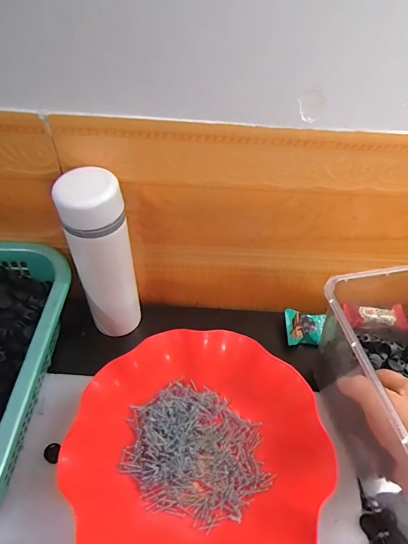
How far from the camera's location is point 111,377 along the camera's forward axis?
14.89 inches

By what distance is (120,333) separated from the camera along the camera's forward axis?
45.8 centimetres

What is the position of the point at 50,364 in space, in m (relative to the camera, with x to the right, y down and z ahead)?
(-0.174, 0.105, 0.428)

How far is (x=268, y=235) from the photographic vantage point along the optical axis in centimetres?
41.6

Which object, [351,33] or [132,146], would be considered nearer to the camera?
[132,146]

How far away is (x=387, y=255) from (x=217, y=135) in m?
0.25

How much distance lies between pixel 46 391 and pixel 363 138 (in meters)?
0.41

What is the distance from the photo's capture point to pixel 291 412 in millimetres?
355

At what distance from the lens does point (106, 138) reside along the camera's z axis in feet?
1.09

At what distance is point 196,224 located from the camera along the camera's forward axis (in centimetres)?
41.7

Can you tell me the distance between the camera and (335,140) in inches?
13.17

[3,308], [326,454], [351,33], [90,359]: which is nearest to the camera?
[326,454]

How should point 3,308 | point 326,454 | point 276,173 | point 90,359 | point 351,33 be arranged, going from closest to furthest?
point 326,454 → point 276,173 → point 3,308 → point 90,359 → point 351,33

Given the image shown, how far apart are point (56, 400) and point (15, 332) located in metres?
0.09

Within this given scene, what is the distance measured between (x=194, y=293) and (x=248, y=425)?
18.2 centimetres

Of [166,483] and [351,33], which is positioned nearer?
[166,483]

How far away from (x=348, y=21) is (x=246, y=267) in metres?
0.40

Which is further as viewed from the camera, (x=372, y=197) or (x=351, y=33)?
(x=351, y=33)

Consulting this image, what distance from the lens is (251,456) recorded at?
1.204ft

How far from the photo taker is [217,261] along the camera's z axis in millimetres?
451

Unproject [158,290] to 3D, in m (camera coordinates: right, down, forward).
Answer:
(-0.059, 0.024, 0.495)

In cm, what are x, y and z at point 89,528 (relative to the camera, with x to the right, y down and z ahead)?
(-8.7, 19.6, 28.4)

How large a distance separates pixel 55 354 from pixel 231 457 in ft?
0.76
